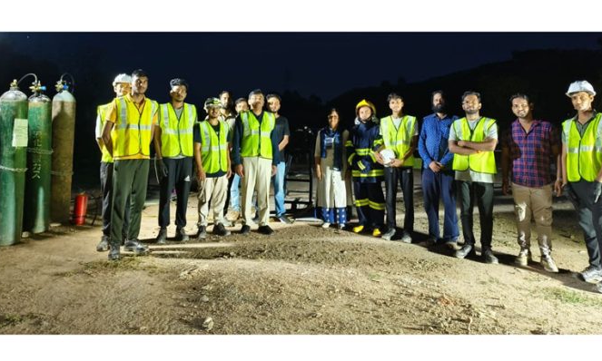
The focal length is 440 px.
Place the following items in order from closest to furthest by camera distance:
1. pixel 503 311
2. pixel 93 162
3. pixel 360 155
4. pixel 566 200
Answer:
pixel 503 311
pixel 360 155
pixel 566 200
pixel 93 162

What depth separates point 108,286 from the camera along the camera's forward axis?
418 cm

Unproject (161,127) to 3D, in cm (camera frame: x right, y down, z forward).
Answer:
(-182, -69, 580)

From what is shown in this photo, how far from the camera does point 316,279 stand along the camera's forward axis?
171 inches

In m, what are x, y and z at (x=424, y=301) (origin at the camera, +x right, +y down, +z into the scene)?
(1.10, 1.08, 3.93)

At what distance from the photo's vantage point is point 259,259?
16.7 feet

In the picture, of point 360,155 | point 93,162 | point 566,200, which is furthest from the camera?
point 93,162

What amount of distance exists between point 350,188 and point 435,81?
108 ft

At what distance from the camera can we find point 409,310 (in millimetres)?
3718

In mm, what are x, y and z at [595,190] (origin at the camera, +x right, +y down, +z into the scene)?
(2952, 105, 4405)

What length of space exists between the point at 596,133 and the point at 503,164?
1.05m

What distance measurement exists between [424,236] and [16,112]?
19.1 ft

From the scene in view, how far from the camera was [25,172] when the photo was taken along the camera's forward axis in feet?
20.9

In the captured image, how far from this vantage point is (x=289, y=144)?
28.6ft

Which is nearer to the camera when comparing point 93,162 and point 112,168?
point 112,168

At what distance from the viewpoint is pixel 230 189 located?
25.8 feet

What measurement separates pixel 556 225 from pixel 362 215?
358cm

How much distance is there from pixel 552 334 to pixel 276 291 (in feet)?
7.44

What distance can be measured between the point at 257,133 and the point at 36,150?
3.19 m

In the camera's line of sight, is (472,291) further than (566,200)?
No

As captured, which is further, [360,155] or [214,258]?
[360,155]

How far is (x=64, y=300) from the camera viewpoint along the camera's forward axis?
3.88 meters

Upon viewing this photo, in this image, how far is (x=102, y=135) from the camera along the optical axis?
16.7 feet
